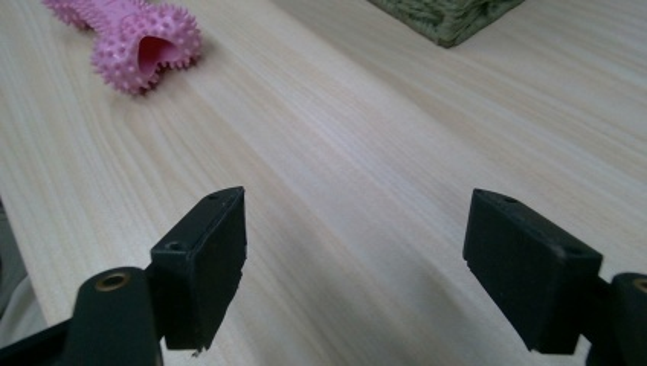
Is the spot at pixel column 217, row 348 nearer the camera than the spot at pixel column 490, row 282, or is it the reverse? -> The spot at pixel column 490, row 282
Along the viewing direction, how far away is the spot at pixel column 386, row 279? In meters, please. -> Around 0.123 m
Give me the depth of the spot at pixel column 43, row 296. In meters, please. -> Around 0.135 m
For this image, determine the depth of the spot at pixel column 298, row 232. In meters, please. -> Around 0.137 m
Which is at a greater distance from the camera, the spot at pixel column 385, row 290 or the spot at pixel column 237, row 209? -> The spot at pixel column 385, row 290
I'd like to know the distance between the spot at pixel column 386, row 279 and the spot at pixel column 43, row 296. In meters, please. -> Around 0.139 m
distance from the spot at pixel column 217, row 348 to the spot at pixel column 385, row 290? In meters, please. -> Around 0.064 m
